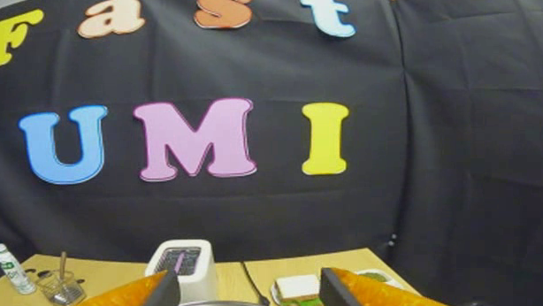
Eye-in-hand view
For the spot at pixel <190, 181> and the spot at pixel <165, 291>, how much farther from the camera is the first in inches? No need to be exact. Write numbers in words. twenty-four inches
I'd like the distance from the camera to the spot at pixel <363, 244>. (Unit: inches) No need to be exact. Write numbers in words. thirty-five inches
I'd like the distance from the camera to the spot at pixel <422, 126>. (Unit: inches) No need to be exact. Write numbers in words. thirty-two inches
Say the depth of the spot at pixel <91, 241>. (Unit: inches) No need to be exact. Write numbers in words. twenty-six inches
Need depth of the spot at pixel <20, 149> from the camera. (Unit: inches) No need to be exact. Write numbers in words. twenty-three inches
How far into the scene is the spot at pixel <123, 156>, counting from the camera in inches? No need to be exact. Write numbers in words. twenty-seven inches
